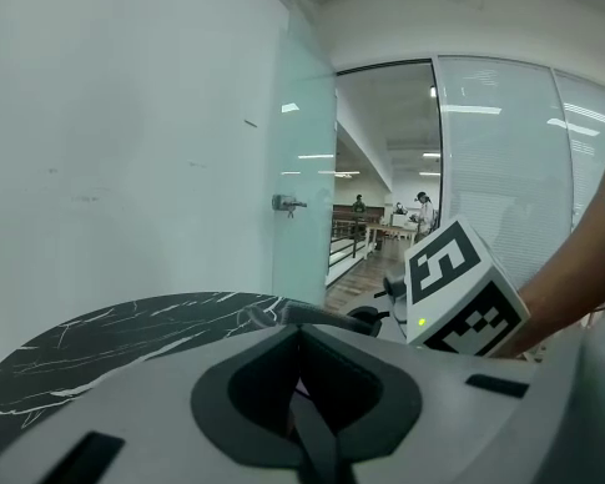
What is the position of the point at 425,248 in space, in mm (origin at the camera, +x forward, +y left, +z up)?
(136, -99, -6)

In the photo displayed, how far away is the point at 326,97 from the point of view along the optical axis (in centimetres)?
134.4

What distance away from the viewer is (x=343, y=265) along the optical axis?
11.074ft

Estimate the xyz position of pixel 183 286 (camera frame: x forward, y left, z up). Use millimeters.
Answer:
(668, 471, -180)

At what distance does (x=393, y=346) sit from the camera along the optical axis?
0.075 meters

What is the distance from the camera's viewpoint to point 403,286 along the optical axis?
0.141 meters

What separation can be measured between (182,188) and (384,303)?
0.739 metres

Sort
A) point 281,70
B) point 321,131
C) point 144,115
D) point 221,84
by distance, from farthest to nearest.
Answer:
1. point 321,131
2. point 281,70
3. point 221,84
4. point 144,115

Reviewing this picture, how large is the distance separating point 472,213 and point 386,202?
279.7 centimetres

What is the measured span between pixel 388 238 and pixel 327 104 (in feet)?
11.253

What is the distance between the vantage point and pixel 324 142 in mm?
1419

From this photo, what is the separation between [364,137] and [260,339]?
3.455 metres

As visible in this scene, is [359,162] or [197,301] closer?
[197,301]

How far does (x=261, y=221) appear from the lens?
0.991m

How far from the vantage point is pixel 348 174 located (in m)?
3.774

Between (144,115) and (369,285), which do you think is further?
(369,285)

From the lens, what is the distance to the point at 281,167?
3.459 ft

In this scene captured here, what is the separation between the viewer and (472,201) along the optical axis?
44.11 inches

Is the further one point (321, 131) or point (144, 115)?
point (321, 131)

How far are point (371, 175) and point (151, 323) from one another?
4220mm

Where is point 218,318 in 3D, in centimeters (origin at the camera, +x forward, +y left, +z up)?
(41.5, 20.0, -18.7)

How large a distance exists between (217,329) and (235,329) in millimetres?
39

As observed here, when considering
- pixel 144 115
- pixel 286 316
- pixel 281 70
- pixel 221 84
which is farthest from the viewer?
pixel 281 70
